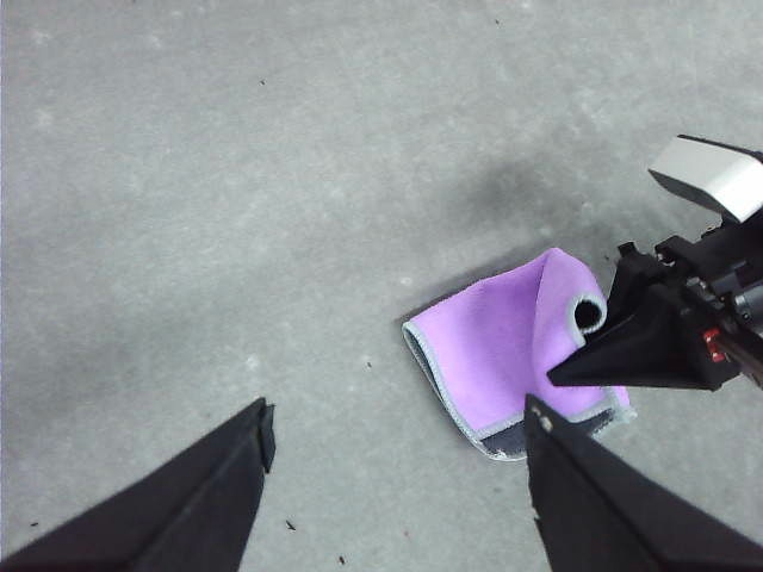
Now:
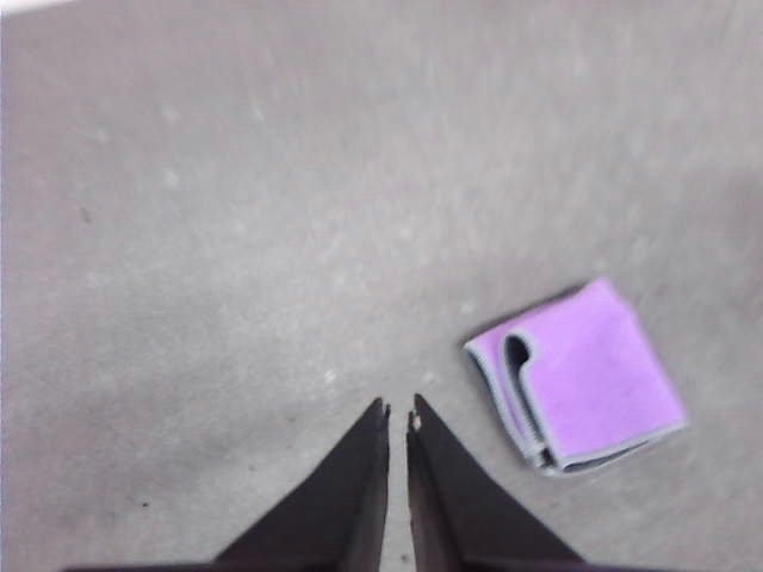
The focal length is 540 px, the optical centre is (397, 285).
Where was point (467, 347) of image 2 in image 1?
[407, 325]
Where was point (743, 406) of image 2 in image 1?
hidden
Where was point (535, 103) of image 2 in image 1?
[480, 42]
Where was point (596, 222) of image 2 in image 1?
[543, 183]
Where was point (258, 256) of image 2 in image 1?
[159, 220]
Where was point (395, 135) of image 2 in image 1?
[322, 73]
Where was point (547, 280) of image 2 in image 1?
[492, 248]
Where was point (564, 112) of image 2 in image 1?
[511, 55]
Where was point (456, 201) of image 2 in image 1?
[393, 157]
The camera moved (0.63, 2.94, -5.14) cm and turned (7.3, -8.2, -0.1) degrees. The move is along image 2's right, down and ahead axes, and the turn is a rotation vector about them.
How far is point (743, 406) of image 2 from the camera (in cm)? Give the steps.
Match in image 1: hidden, so can't triangulate
Estimated depth ≈ 43.1 cm
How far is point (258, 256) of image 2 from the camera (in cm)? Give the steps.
Match in image 1: (159, 220)
Lens distortion: small
With the camera's turn undone = (159, 220) rotated by (-7.3, 8.2, 0.1) degrees = (248, 290)
Shift in y = 290 - 256 = 34 px
Pixels from centre = 290 - 285 = 5 px
Depth = (focal length × move down - pixels from centre × move ahead) / shift = (540 × 2.94 - 5 × (-5.14)) / 34 = (1587.6 - (-25.7)) / 34 = 1613.3 / 34 = 47.4 cm
